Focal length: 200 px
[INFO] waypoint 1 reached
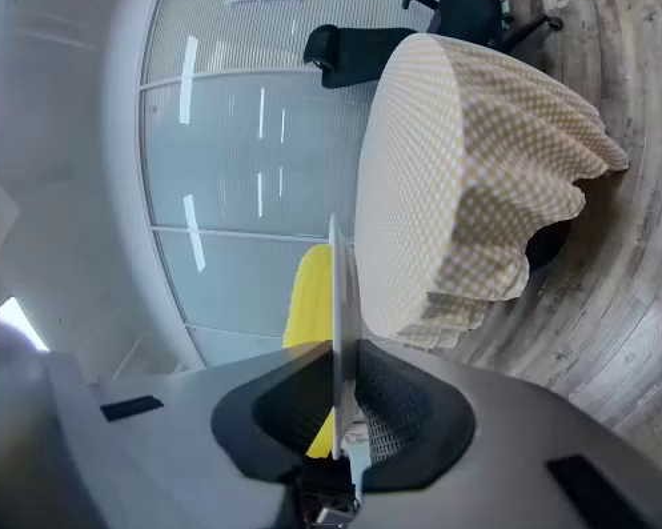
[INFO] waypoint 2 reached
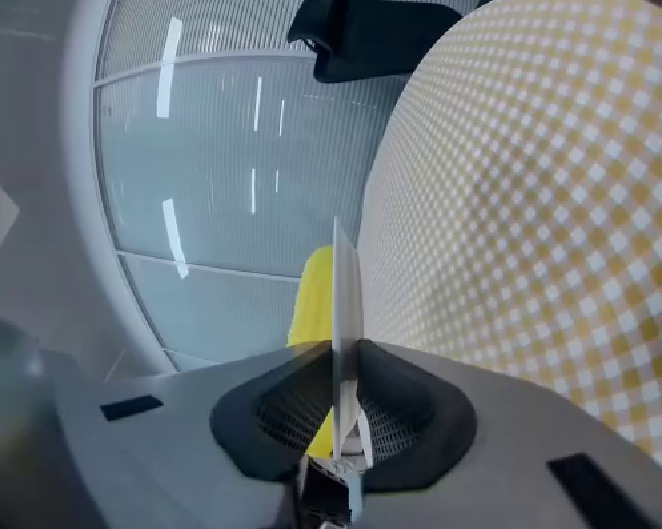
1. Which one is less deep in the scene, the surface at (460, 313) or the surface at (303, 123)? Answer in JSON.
{"value": "surface at (460, 313)"}
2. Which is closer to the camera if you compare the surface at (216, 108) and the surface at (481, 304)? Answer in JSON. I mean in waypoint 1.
{"value": "surface at (481, 304)"}
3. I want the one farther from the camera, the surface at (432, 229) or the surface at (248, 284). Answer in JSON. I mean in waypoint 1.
{"value": "surface at (248, 284)"}
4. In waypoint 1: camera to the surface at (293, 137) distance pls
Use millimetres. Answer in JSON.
{"value_mm": 1068}
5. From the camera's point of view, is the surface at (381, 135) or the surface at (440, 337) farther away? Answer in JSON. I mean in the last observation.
{"value": "surface at (381, 135)"}
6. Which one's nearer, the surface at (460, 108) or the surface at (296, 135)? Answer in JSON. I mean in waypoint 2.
{"value": "surface at (460, 108)"}
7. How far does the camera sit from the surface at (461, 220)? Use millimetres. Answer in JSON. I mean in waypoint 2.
{"value_mm": 200}
